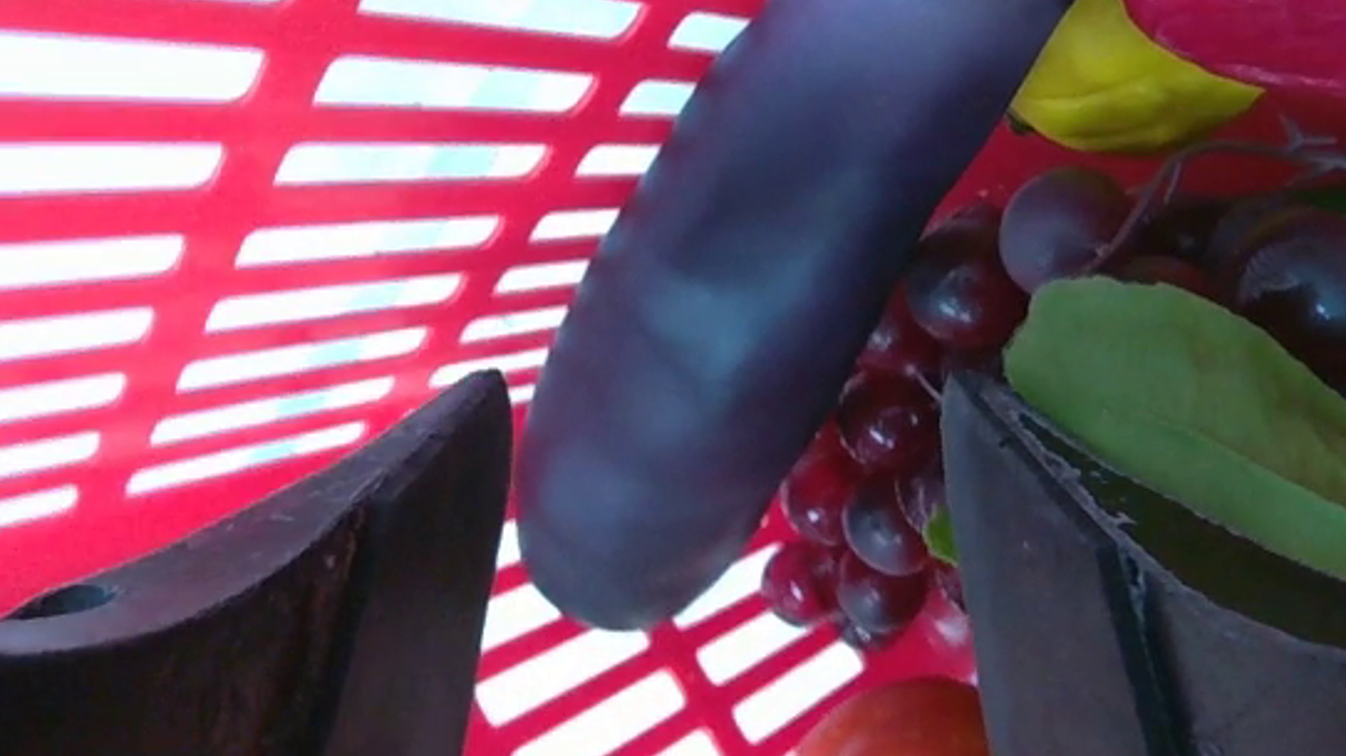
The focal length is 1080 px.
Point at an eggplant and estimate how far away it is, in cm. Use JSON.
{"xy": [821, 157], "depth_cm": 14.4}
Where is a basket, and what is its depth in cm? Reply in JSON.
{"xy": [28, 58], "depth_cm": 10.6}
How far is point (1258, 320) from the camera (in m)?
0.131
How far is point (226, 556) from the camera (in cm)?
8.1
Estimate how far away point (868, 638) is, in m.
0.234
